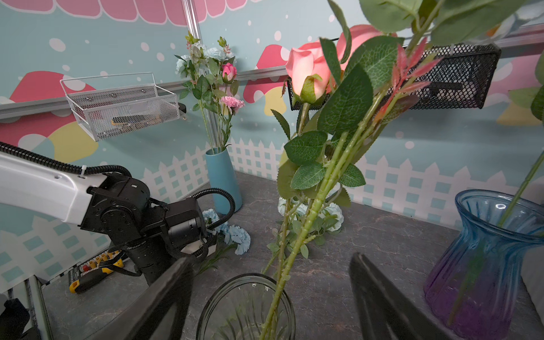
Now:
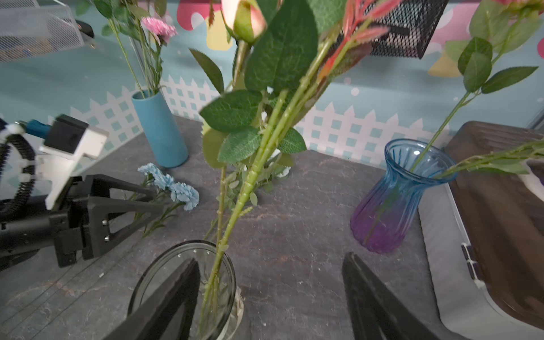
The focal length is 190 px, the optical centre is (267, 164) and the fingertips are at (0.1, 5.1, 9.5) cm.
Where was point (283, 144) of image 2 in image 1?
[344, 178]
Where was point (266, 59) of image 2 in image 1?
[334, 108]
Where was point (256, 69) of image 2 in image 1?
[326, 116]
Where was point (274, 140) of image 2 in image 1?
[337, 172]
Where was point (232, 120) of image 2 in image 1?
[304, 155]
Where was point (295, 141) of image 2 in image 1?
[355, 176]
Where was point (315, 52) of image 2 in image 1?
[371, 103]
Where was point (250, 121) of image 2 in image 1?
[316, 157]
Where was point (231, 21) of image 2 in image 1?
[298, 90]
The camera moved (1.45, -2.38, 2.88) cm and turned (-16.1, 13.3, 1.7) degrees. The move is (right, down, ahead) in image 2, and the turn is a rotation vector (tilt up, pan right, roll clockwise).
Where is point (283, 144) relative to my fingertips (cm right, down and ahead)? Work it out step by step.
In image 1: (344, 178)
Lens distortion: small, but non-square pixels can throw off triangulation
Estimated depth ≈ 14.3 cm
Right of the camera = (x - centre x) · depth / focal length = (283 - 267) · 14.3 / 190 = 1.2 cm
Down from the camera = (y - centre y) · depth / focal length = (144 - 164) · 14.3 / 190 = -1.5 cm
Offset = (right, down, depth) - fingertips = (1.2, -1.5, 14.3) - (0.1, 5.1, 9.5) = (1.1, -6.6, 4.8) cm
Would the fingertips close on that exact spot? no
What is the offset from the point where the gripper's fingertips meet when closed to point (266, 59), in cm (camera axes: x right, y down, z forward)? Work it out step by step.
In image 1: (334, 108)
Lens distortion: small
Without the rotation = (334, 108) rotated by (16.1, -13.3, -1.7) degrees = (290, 46)
Shift in x = 290 - 266 = 24 px
Pixels from centre = 290 - 267 = 23 px
Depth = (focal length · move right - pixels from centre · move ahead) / shift = (190 · 1.45 - 23 · 2.88) / 24 = (275.5 - 66.24) / 24 = 209.26 / 24 = 8.7 cm
Right of the camera ≈ -0.1 cm
Down from the camera ≈ -4.5 cm
Offset = (right, down, depth) - fingertips = (-0.1, -4.5, 8.7) - (0.1, 5.1, 9.5) = (-0.2, -9.6, -0.8) cm
Would the fingertips close on that exact spot? no
